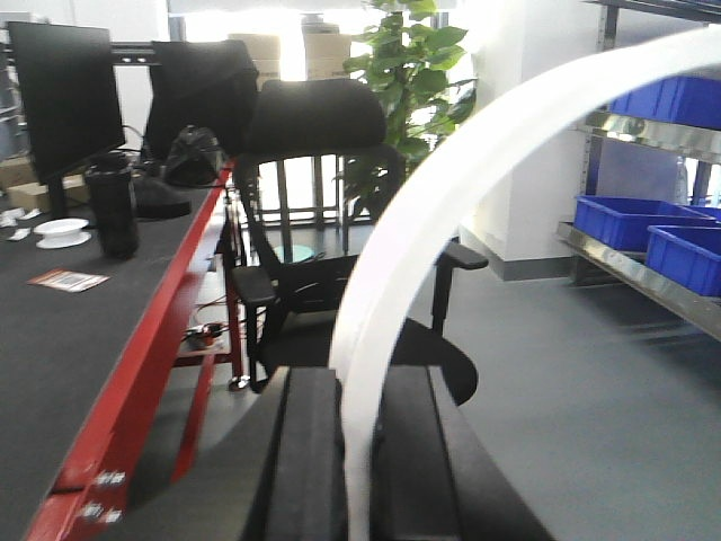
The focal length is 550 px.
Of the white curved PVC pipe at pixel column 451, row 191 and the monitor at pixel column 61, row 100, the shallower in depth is the white curved PVC pipe.
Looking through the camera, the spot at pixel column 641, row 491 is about 1.58 metres away.
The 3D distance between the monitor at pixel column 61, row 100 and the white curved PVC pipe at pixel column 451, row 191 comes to 1.52 metres.
